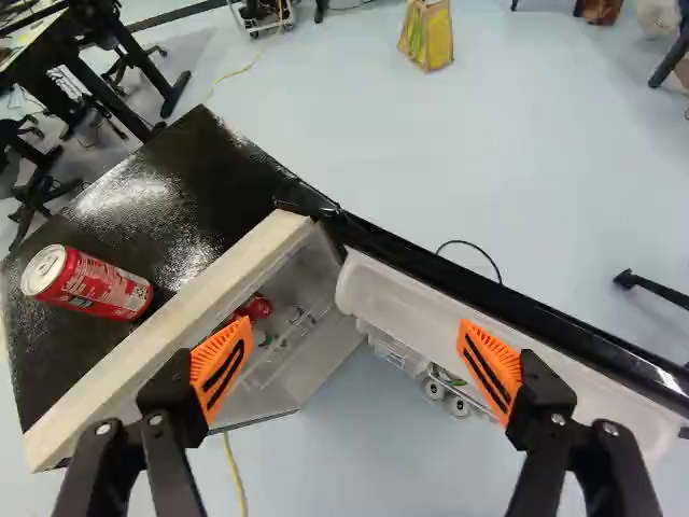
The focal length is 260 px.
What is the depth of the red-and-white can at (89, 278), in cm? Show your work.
Physical size ≈ 6.1 cm
Opposite edges: (79, 312), (96, 257)
Size in the image = √((96 - 79)² + (312 - 257)²) = 58 px
Distance from the camera = focal length × physical size / size in the image = 260 × 6.1 / 58 = 27.3 cm
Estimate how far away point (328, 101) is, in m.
1.745
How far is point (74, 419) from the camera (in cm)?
28.4
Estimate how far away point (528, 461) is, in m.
0.090
